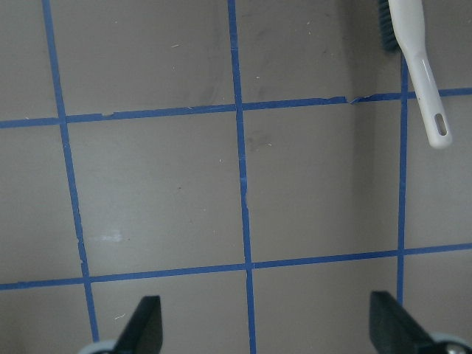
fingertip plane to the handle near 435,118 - 10.5 inches
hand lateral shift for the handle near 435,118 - right by 8.9 inches
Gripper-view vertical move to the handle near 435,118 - up
